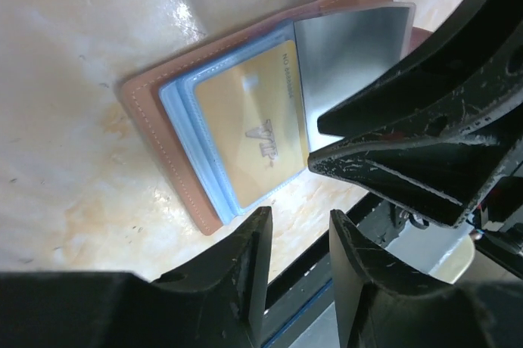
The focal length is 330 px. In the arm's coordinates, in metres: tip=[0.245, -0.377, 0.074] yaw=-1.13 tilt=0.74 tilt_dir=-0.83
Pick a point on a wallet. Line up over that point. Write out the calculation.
Wallet: pixel (202, 141)
Where the gripper would land: (236, 166)
Offset right in the picture ≈ -0.016 m
Offset up in the picture ≈ 0.023 m
Picture right, in the arm's axes = (cos(yaw), sin(yaw)) = (cos(-1.13), sin(-1.13)) = (0.427, -0.904)
Picture up, in the arm's axes = (-sin(yaw), cos(yaw)) = (0.904, 0.427)
Move = offset right × picture right + offset up × picture up = -0.016 × (0.427, -0.904) + 0.023 × (0.904, 0.427) = (0.014, 0.024) m
New position = tip + move = (0.245, -0.377) + (0.014, 0.024) = (0.259, -0.353) m
Distance to move = √(0.014² + 0.024²) = 0.028 m
Already lined up (within 0.02 m)? 0.028 ≥ 0.02, so no
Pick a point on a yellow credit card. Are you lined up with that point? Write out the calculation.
Yellow credit card: pixel (249, 97)
Where the gripper would land: (236, 166)
Offset right in the picture ≈ 0.011 m
Offset up in the picture ≈ 0.038 m
Picture right, in the arm's axes = (cos(yaw), sin(yaw)) = (cos(-1.13), sin(-1.13)) = (0.427, -0.904)
Picture up, in the arm's axes = (-sin(yaw), cos(yaw)) = (0.904, 0.427)
Move = offset right × picture right + offset up × picture up = 0.011 × (0.427, -0.904) + 0.038 × (0.904, 0.427) = (0.039, 0.006) m
New position = tip + move = (0.245, -0.377) + (0.039, 0.006) = (0.284, -0.371) m
Distance to move = √(0.039² + 0.006²) = 0.039 m
Lined up (within 0.02 m)? 0.039 ≥ 0.02, so no
